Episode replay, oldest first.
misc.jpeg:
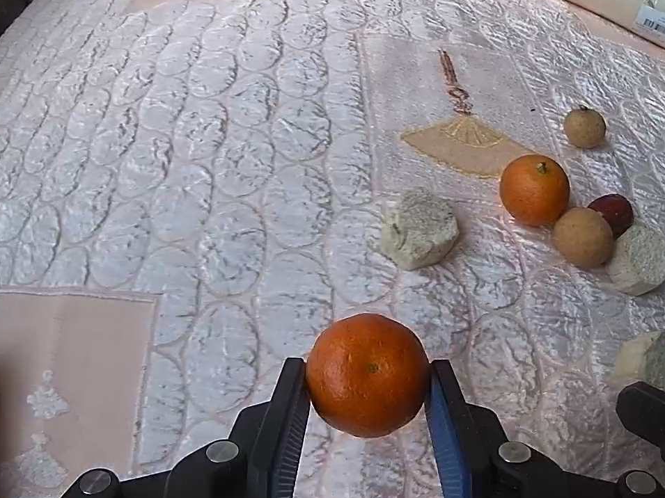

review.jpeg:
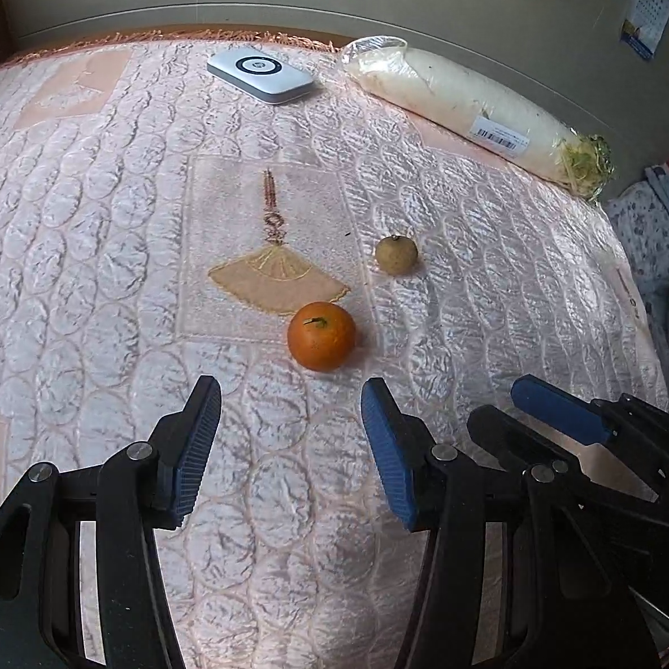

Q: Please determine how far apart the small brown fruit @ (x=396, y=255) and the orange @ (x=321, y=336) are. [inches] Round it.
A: 3 inches.
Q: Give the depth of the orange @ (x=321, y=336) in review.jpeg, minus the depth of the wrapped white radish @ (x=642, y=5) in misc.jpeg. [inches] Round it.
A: -4 inches.
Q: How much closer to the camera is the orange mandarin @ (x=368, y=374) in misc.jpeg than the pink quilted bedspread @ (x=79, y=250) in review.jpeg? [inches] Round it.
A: 3 inches.
